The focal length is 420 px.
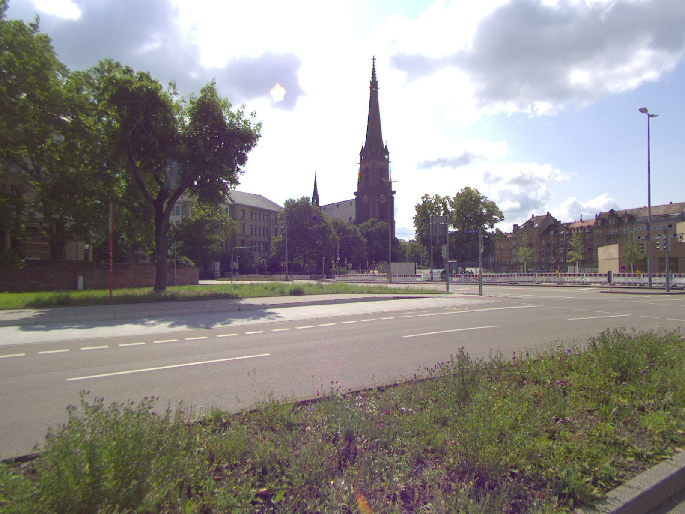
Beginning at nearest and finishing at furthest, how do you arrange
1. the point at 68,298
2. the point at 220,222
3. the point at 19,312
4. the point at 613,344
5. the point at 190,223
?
the point at 613,344, the point at 19,312, the point at 68,298, the point at 190,223, the point at 220,222

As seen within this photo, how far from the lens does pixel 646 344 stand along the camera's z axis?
5.94 m

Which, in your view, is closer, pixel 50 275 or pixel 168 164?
pixel 168 164

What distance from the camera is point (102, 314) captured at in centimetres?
1251

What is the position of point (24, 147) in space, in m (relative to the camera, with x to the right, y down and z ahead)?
(-28.74, -9.52, 36.81)

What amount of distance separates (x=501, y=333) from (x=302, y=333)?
4.14 m

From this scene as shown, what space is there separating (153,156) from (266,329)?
595 inches

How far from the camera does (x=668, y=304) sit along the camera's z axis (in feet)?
52.8

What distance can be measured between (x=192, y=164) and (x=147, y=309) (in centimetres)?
825

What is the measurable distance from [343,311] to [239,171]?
10044 millimetres

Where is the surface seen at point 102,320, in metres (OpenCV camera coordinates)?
(-6.88, 1.74, 11.75)

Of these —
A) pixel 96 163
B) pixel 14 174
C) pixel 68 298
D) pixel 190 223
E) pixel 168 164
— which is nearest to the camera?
pixel 68 298

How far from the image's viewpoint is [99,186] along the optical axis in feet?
114

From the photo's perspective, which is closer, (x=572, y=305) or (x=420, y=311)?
(x=420, y=311)

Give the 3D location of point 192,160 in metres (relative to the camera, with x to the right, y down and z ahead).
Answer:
(-6.95, -4.30, 19.25)

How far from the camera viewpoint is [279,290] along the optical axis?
19.2 metres

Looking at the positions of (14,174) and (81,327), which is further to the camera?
(14,174)

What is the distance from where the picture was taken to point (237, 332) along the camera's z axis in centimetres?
977

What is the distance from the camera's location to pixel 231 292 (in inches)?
703

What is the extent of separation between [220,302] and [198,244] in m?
48.1

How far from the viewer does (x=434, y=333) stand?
28.3 ft

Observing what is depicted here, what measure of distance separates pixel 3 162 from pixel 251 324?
40.6 metres

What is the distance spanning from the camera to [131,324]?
11.1 meters
